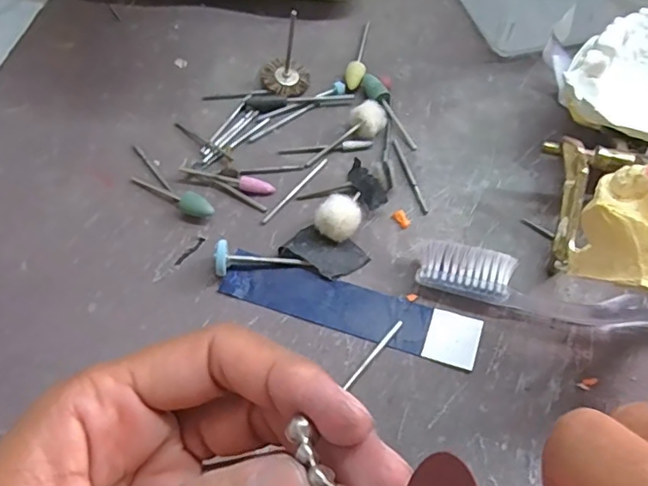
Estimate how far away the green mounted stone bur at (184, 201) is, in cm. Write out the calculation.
Opposite edges: (130, 179), (214, 213)
Physical size ≈ 4.1 cm
Apparent size = √((214 − 130)² + (213 − 179)²) = 91 px
Focal length ≈ 550 px
Depth = focal length × physical size / apparent size = 550 × 4.1 / 91 = 24.8 cm
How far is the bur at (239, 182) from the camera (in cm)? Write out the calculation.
Opposite edges: (182, 167), (268, 195)
Physical size ≈ 4.1 cm
Apparent size = √((268 − 182)² + (195 − 167)²) = 90 px
Depth = focal length × physical size / apparent size = 550 × 4.1 / 90 = 25.1 cm
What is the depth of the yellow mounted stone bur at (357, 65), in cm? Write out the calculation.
Opposite edges: (370, 23), (344, 82)
Physical size ≈ 3.4 cm
Apparent size = √((370 − 344)² + (82 − 23)²) = 64 px
Depth = focal length × physical size / apparent size = 550 × 3.4 / 64 = 29.2 cm
